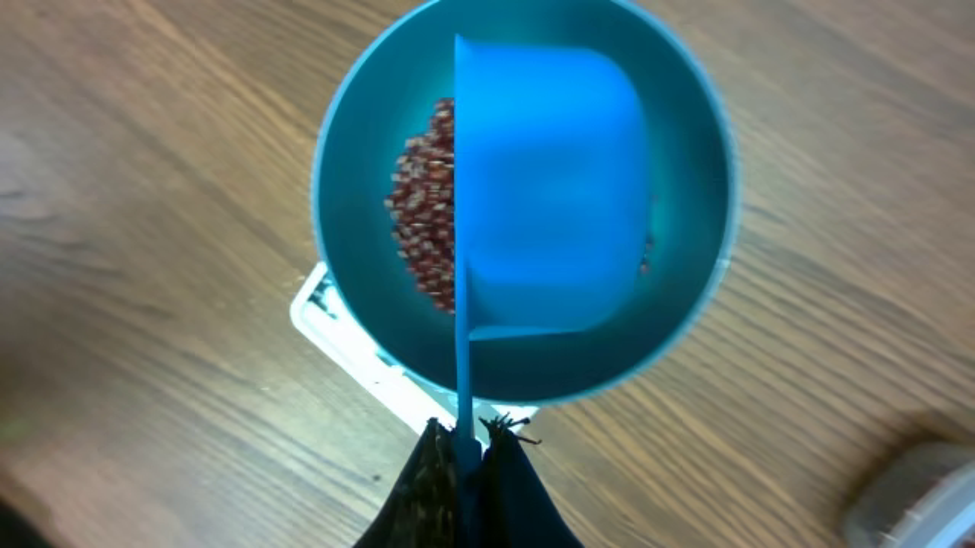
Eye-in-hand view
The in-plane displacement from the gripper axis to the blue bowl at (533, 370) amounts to 0.9 inches right and 2.4 inches down.
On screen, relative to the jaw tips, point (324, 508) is lower.
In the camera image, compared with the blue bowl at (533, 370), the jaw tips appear lower.
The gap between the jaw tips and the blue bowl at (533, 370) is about 5.1 inches.
